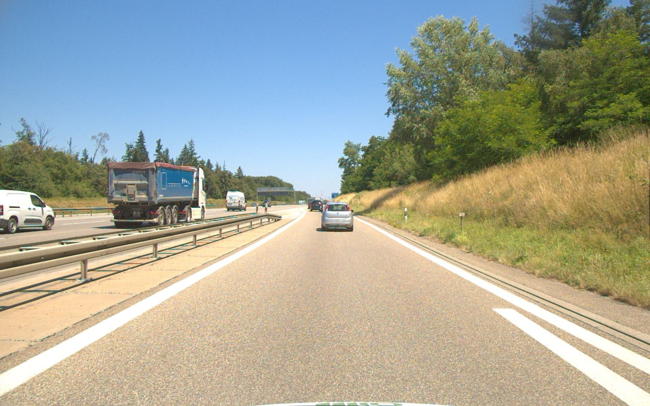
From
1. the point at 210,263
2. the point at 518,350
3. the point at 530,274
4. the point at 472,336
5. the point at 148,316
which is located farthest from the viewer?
the point at 210,263

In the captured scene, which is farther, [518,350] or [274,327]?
[274,327]

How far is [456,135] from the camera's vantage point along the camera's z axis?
37776 mm

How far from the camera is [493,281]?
1057cm

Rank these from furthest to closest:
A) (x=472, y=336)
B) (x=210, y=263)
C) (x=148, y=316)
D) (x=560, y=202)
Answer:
1. (x=560, y=202)
2. (x=210, y=263)
3. (x=148, y=316)
4. (x=472, y=336)

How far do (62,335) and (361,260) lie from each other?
880 centimetres

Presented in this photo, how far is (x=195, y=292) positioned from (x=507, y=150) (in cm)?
2916

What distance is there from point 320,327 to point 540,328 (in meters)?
2.68

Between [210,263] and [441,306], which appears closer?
[441,306]

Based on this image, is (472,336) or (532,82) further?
(532,82)

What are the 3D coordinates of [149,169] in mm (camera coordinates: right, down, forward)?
(-8939, -1414, 27001)

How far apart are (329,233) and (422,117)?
3799 centimetres

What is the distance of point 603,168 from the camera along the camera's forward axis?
50.9 ft

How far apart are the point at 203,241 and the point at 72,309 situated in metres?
12.4

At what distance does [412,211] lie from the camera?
39144 mm

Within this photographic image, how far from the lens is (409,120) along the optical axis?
58257mm

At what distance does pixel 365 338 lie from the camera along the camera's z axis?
616 centimetres

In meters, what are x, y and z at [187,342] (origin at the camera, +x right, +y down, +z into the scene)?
(-1.55, 1.48, 5.90)

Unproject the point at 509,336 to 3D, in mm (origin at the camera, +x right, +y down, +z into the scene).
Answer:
(2064, 1498, 6299)

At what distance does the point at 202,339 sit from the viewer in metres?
6.10

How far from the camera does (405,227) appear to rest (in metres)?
30.3

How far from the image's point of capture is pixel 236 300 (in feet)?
27.3

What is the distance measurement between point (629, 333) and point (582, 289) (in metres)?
3.13
